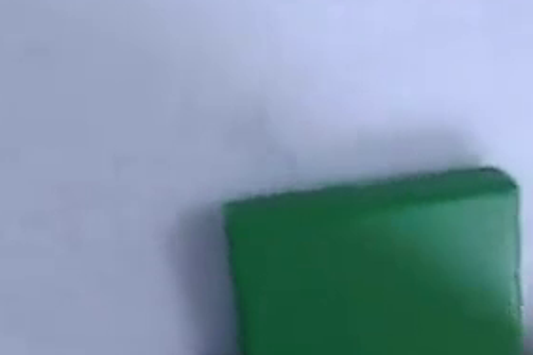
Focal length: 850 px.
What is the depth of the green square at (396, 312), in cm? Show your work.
Physical size ≈ 3.5 cm
Edges: (241, 333), (518, 296)
Apparent size = √((518 - 241)² + (333 - 296)²) = 279 px
Depth = focal length · physical size / apparent size = 850 · 3.5 / 279 = 10.7 cm
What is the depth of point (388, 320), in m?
0.107
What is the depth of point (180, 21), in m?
0.101
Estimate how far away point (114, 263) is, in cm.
11.1
